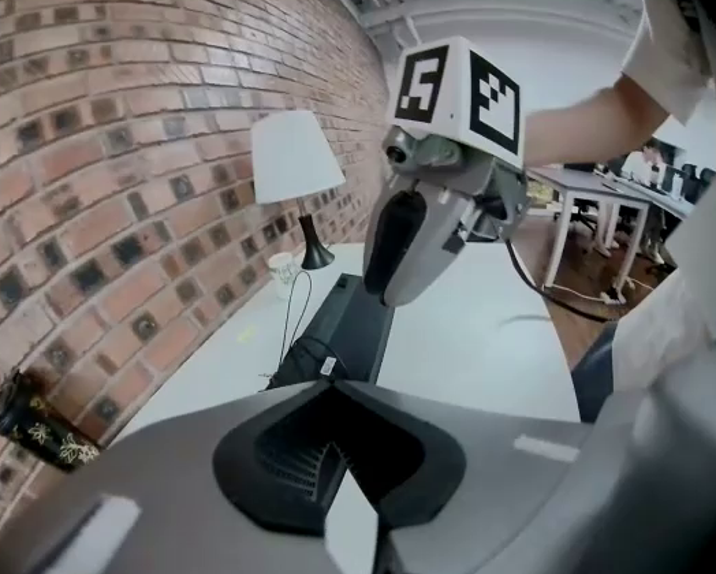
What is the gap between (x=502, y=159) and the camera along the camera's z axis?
10.8cm

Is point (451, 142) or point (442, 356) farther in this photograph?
point (442, 356)

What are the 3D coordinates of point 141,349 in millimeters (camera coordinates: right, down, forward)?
(-364, 111, 231)

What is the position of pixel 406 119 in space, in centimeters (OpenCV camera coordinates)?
(3.8, -11.9, 12.4)

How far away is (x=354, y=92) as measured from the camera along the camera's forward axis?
102.5 centimetres

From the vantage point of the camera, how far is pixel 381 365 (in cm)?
27.8

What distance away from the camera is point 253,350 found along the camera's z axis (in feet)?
1.07

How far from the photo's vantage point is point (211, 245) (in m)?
0.36

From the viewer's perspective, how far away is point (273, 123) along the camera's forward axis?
12.35 inches

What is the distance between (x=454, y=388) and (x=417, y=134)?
0.881ft

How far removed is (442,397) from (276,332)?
0.29 meters

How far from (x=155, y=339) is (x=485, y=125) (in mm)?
499

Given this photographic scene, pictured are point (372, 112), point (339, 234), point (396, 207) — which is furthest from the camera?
point (372, 112)

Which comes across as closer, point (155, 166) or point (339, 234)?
point (155, 166)

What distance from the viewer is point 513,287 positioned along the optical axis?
1.175 feet

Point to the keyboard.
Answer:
(351, 327)

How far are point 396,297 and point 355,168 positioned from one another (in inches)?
44.61

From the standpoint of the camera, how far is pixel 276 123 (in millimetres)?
315
